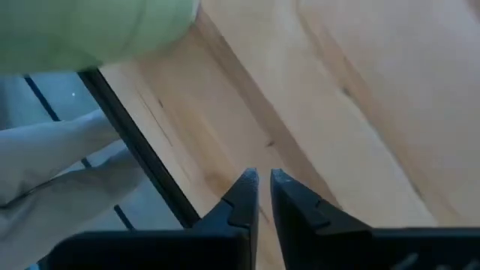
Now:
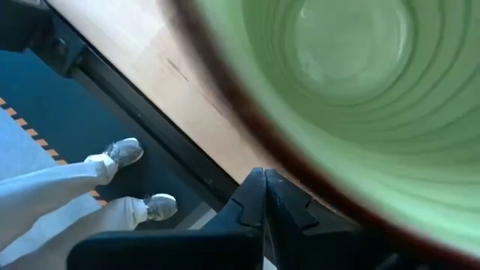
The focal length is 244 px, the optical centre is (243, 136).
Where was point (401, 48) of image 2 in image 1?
out of view
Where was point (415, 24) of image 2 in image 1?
out of view
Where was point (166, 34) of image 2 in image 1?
out of view
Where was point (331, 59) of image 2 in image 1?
out of view
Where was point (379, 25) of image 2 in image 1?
out of view
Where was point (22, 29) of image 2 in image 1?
out of view
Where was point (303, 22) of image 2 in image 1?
out of view
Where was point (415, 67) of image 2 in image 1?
out of view
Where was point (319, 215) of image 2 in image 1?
on the gripper
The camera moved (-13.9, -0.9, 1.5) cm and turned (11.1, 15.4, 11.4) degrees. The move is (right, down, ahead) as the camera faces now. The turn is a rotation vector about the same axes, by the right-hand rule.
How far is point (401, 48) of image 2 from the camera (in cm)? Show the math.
Match in image 1: out of view, so can't triangulate
Depth ≈ 11.2 cm
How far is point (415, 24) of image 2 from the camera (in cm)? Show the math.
Match in image 1: out of view, so can't triangulate
Depth ≈ 10.9 cm
